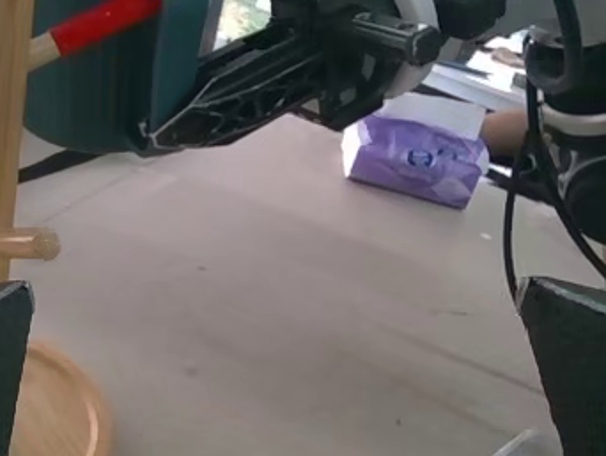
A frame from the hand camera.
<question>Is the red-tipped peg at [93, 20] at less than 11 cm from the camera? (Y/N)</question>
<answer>N</answer>
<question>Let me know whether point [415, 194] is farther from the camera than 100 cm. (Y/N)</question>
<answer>N</answer>
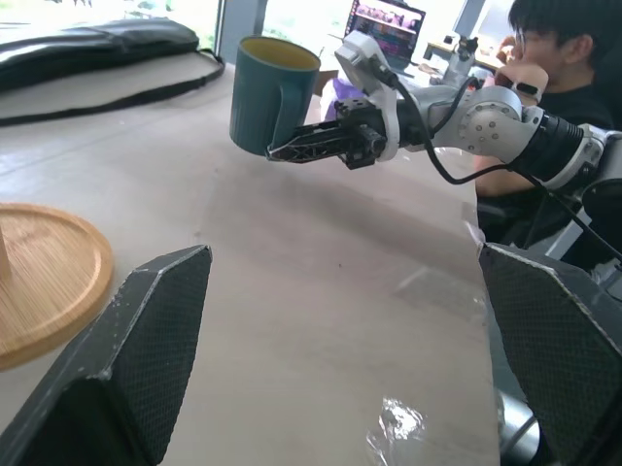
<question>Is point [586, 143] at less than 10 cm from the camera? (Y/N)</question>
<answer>N</answer>
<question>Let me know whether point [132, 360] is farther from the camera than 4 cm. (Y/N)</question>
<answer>Y</answer>
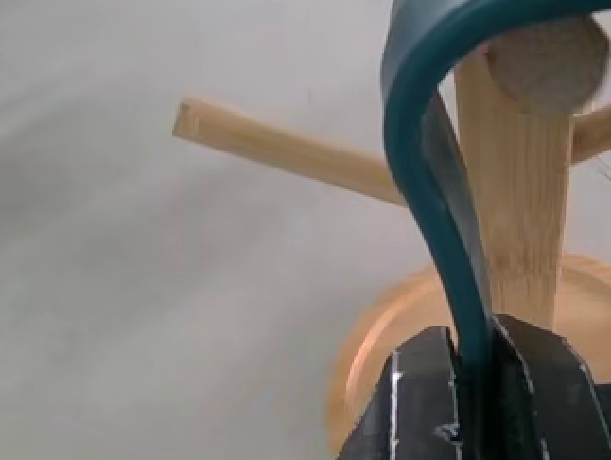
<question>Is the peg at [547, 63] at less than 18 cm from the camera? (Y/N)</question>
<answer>Y</answer>
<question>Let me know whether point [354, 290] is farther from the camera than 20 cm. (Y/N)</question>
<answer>Y</answer>
